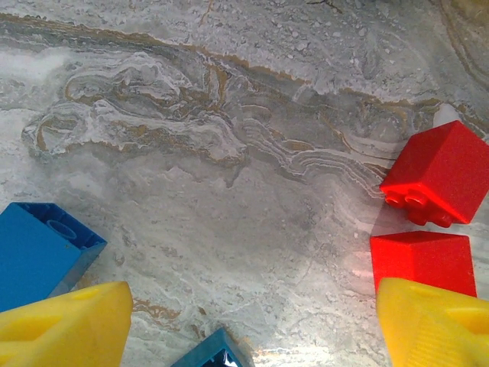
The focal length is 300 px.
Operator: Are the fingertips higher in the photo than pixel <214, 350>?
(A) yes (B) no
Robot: A
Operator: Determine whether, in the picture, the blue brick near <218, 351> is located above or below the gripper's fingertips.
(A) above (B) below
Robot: B
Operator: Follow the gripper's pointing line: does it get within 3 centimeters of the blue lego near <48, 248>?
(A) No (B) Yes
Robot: A
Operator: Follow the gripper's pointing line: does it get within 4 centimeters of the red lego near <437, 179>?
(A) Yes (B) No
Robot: B
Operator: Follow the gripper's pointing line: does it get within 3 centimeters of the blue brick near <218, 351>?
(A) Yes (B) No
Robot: B
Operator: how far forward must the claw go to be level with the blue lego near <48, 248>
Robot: 1.8 centimeters.
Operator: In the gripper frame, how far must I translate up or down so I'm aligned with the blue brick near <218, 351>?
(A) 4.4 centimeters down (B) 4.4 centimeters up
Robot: A
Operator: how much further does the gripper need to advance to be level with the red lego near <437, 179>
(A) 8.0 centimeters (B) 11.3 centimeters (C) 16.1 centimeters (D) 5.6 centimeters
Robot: D
